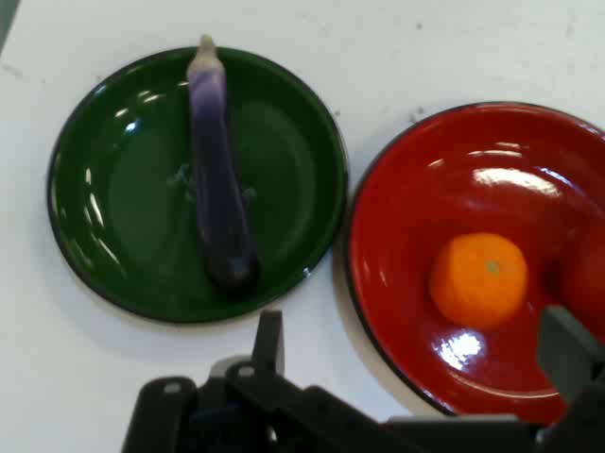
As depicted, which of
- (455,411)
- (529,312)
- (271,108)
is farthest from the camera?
(271,108)

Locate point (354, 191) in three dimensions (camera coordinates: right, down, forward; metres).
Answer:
(0.041, -0.028, 0.455)

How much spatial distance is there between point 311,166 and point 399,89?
10.8cm

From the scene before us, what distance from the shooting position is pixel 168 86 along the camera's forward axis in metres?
0.476

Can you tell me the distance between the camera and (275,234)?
439 mm

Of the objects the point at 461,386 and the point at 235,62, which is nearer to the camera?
the point at 461,386

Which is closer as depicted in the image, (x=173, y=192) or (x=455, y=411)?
(x=455, y=411)

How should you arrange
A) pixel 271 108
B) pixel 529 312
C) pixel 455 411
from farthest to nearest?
pixel 271 108 > pixel 529 312 > pixel 455 411

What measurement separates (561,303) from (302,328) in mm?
188

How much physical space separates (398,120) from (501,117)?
8.1 centimetres

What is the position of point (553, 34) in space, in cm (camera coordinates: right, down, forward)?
(21.9, -16.8, 50.5)

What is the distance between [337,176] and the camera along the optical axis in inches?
17.04

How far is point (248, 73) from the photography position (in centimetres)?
46.2

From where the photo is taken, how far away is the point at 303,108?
1.486 ft

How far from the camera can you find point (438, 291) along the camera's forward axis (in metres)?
0.402

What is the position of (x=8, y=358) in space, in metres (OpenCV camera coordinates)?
(-0.211, 0.095, 0.412)

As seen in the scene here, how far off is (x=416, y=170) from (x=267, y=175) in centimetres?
11.7

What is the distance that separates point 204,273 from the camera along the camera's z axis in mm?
425

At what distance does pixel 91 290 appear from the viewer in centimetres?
42.9

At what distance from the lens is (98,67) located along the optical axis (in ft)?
1.634

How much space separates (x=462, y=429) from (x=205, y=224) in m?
0.327

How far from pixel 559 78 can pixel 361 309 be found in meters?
0.273

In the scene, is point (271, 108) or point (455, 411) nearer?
point (455, 411)
